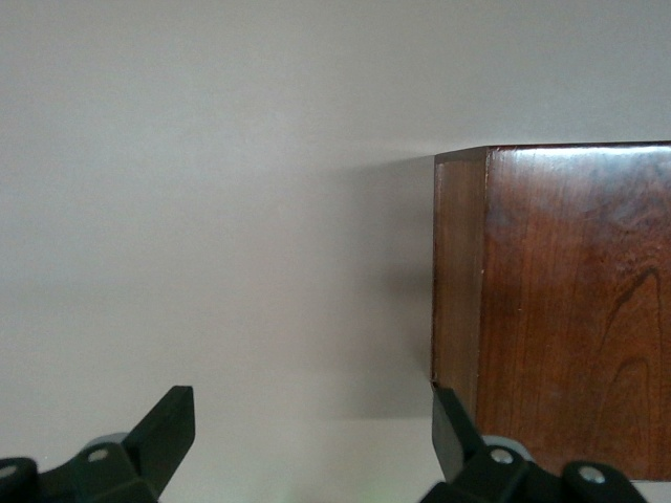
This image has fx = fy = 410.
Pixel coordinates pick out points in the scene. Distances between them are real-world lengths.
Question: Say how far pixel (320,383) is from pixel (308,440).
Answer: about 10.5 cm

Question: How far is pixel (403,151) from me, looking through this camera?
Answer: about 56.5 cm

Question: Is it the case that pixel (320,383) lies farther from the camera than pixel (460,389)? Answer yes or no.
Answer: yes

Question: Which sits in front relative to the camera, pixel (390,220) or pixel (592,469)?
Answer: pixel (592,469)

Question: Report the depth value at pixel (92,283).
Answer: about 60.9 cm

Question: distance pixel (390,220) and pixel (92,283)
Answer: about 45.6 cm

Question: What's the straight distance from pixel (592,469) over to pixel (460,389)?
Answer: about 38.9 cm

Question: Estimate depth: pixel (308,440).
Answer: about 65.7 cm

